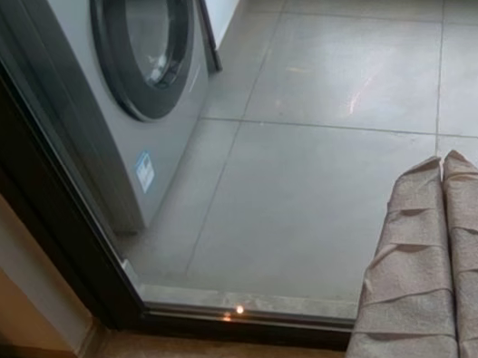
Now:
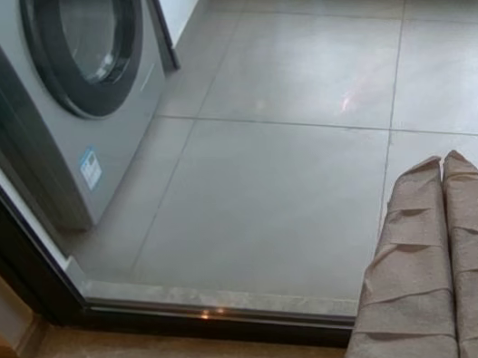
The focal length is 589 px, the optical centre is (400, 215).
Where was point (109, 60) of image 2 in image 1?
[162, 62]
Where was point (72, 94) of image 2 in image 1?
[133, 97]
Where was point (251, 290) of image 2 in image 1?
[306, 295]
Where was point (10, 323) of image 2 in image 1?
[72, 326]
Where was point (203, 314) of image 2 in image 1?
[257, 319]
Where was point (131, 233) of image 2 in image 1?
[183, 236]
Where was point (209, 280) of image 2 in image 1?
[263, 285]
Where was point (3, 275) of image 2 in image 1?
[66, 279]
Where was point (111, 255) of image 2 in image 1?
[163, 258]
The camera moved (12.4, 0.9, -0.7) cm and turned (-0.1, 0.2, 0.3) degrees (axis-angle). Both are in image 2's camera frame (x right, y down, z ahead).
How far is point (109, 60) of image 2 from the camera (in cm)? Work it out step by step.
Same point in image 1: (162, 62)
Lens distortion: too large to triangulate
Estimated depth ≈ 134.1 cm
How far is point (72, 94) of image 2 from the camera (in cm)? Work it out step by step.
Same point in image 1: (133, 97)
Lens distortion: too large to triangulate
Estimated depth ≈ 120.3 cm
